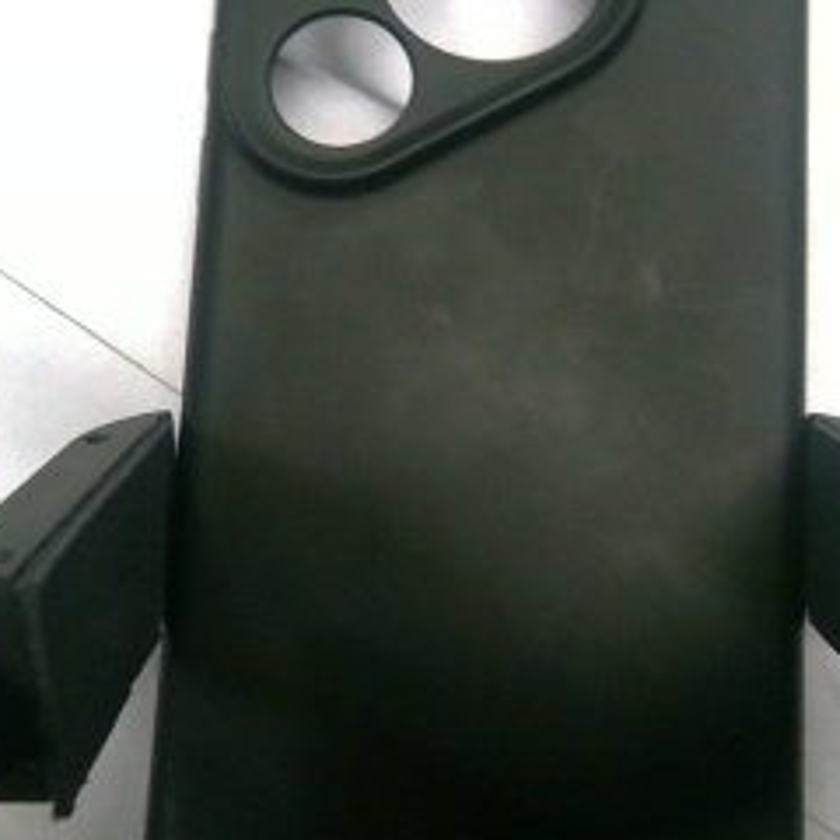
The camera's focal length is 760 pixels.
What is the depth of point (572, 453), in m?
0.085
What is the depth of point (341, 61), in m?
0.101
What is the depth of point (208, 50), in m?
0.106
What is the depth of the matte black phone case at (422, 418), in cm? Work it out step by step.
Physical size: about 6.9 cm
Edges: (186, 417), (798, 422)
Size in pixels = sqrt((798 - 186)^2 + (422 - 417)^2) = 612 px
Distance = focal length * physical size / size in pixels = 760 * 6.9 / 612 = 8.6 cm
